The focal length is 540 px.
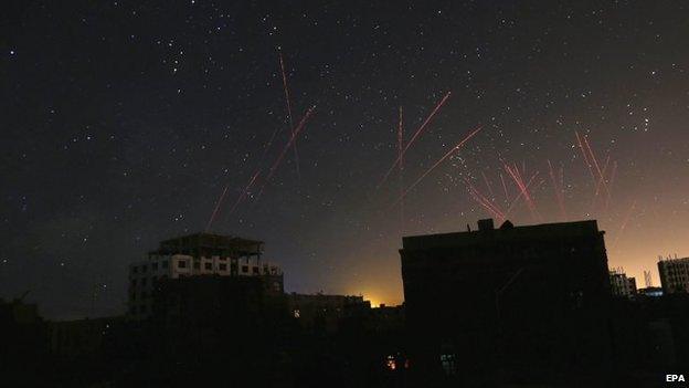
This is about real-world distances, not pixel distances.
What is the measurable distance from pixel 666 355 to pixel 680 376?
8472mm

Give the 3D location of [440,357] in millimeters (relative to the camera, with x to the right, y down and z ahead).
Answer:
(7663, 13111, 43438)

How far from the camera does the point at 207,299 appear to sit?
56625 mm

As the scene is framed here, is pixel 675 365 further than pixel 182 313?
No

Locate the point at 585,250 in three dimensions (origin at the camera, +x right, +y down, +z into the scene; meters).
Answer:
(19.93, 4.65, 44.72)

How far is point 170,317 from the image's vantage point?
5738 centimetres

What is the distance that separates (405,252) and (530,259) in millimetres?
10436

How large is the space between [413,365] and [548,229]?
16201 mm

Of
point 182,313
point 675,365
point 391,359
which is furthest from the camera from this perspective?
point 182,313

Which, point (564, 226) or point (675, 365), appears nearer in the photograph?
point (675, 365)

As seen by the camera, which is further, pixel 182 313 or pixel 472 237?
pixel 182 313

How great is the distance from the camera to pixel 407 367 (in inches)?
1681

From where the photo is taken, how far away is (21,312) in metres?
54.3

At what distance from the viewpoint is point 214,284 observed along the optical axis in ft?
187

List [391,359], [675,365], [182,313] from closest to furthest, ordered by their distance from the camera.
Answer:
[675,365], [391,359], [182,313]

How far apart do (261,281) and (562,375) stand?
34.0 metres

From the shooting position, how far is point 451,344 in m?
43.0

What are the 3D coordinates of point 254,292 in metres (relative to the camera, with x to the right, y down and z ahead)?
(-9.74, 10.64, 58.62)

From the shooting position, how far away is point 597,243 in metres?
44.9

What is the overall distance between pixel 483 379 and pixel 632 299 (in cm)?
3556

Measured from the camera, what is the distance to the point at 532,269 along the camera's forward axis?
44.7 meters

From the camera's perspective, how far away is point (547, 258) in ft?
147

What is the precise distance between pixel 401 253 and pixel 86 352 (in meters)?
47.0
